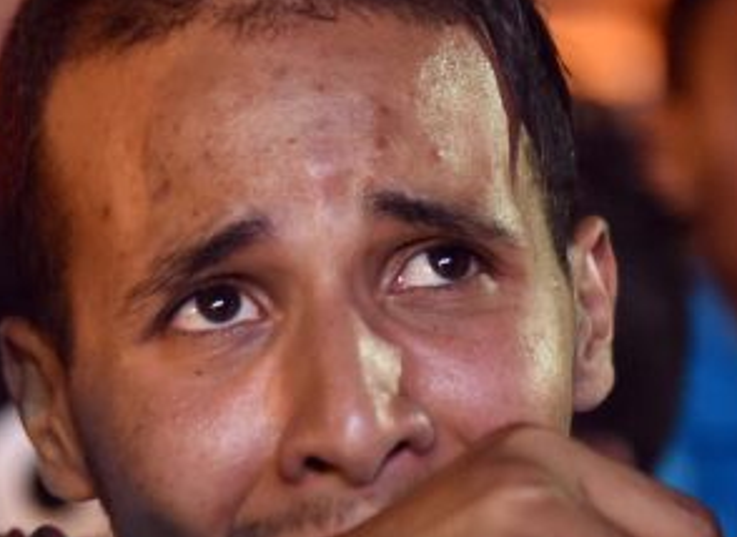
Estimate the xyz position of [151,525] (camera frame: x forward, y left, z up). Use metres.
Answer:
(1.85, 0.15, -0.18)

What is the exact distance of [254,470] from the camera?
1773mm

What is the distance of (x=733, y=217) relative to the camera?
3964mm

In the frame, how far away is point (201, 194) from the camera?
1792 mm

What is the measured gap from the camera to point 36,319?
2.01m

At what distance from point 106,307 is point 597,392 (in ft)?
1.24

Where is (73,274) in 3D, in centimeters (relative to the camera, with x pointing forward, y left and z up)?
(191, 21, 0)

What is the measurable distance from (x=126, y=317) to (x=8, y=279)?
1.26m

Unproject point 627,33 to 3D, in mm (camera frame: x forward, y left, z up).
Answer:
(11324, -1090, 986)

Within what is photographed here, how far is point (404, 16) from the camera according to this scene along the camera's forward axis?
188 centimetres

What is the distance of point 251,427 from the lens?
177cm

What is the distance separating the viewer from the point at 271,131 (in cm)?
179

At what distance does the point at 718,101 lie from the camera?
4011mm

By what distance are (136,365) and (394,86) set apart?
27cm

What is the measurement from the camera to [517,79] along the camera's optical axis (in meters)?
1.94

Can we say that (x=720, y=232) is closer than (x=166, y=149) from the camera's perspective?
No

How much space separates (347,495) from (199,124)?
0.95 ft

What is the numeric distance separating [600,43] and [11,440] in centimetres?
858

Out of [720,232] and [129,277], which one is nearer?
[129,277]

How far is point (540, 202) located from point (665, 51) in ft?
7.52

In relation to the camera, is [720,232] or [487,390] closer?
[487,390]
